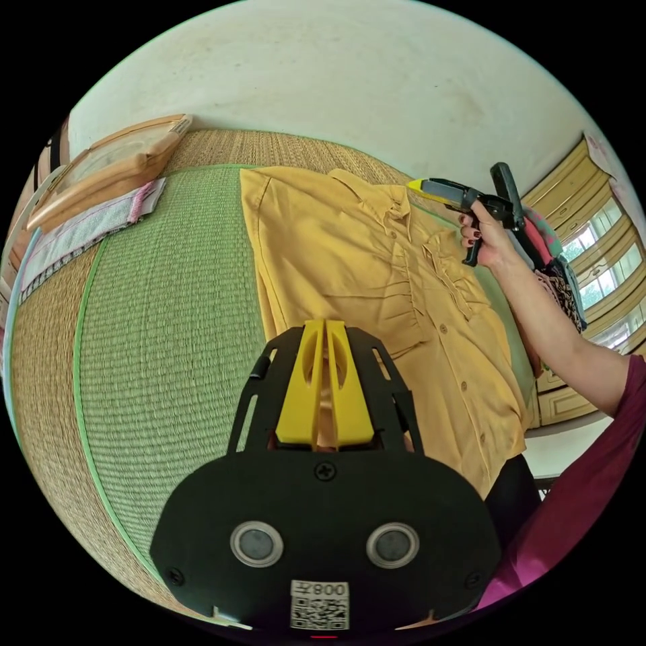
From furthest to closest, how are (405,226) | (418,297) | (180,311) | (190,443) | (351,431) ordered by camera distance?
(405,226) → (418,297) → (180,311) → (190,443) → (351,431)

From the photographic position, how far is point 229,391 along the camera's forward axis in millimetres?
159

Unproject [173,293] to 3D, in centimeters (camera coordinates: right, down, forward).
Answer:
(-16.7, -3.9, 16.7)

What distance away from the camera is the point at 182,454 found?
12.1cm

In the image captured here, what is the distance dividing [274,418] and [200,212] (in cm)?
29.5

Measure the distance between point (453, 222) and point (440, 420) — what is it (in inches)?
29.87

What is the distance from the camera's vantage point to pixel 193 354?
158mm

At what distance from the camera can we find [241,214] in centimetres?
23.1

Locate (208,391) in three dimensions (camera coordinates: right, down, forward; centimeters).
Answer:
(-10.9, 5.9, 15.2)

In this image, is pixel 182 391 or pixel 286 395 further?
pixel 182 391

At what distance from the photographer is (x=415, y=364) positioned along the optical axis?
24.5 cm

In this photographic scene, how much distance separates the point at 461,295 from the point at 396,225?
0.704ft

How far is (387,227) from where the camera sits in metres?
0.330

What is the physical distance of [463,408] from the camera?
0.250m

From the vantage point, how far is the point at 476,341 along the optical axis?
12.44 inches

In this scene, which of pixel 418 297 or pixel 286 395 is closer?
pixel 286 395

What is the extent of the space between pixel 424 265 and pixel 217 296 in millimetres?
357

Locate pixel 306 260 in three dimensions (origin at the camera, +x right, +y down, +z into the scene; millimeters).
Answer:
(-24, -86, 230)

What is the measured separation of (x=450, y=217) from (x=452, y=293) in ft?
1.757

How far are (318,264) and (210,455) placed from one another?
0.245m

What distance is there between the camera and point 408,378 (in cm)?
23.3

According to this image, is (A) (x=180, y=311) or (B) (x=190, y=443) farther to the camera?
(A) (x=180, y=311)

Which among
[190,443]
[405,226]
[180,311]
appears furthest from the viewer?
[405,226]
